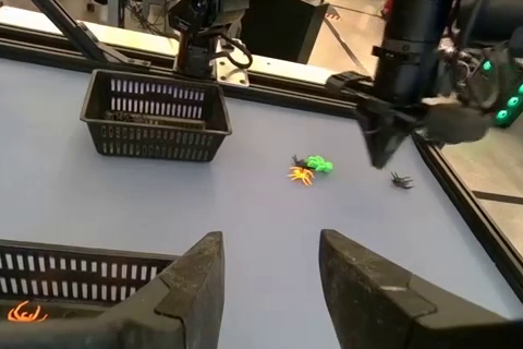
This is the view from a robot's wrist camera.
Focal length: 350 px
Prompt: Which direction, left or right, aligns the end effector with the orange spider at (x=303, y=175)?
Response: Right

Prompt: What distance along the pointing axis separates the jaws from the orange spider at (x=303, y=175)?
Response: 327 mm

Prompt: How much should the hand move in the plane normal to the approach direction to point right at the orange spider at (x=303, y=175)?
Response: Right: 74 mm, down: 81 mm

